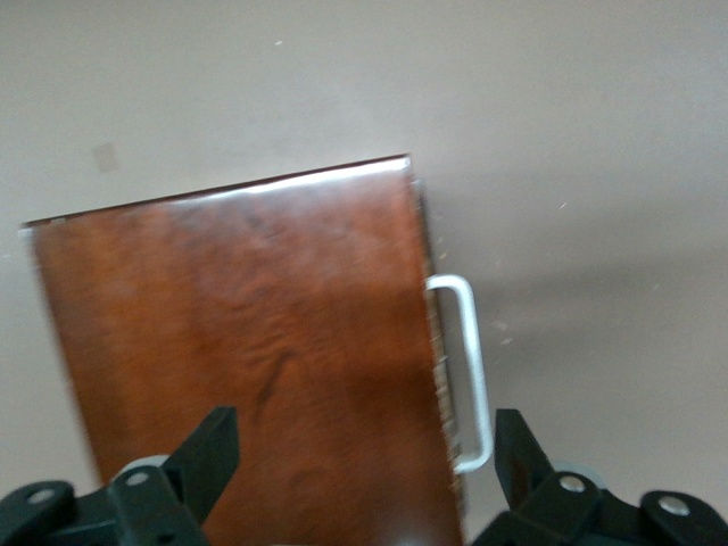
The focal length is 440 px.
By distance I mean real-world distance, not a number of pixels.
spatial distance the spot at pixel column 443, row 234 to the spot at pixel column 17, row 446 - 58 cm
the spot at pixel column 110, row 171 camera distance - 49 cm
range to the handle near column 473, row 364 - 38 cm
